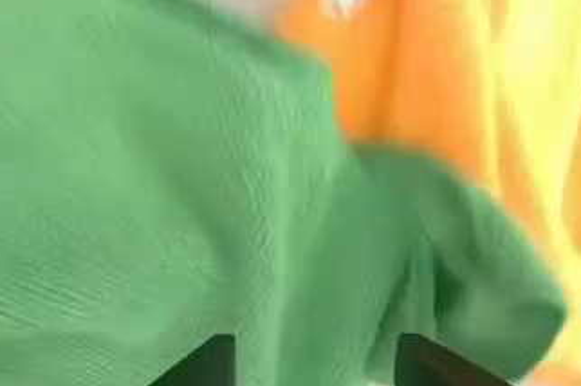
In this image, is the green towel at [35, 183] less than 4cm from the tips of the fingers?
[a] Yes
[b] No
[b]
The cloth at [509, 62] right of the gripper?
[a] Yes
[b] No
[a]
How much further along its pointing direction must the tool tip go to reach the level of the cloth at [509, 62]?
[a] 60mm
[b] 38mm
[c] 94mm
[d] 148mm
[c]
